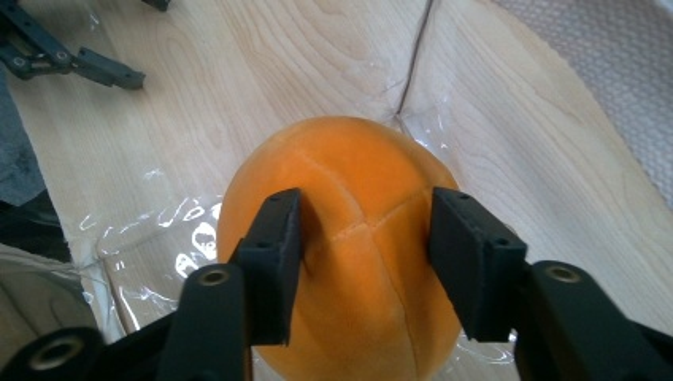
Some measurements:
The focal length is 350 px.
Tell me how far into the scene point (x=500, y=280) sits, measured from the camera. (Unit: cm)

7.1 cm

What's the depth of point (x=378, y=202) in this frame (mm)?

96 mm

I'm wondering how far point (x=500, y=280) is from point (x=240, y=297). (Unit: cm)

5.2 cm

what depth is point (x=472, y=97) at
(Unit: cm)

24.7 cm

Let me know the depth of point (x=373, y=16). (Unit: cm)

26.6 cm

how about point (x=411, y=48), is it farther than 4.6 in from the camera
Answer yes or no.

yes

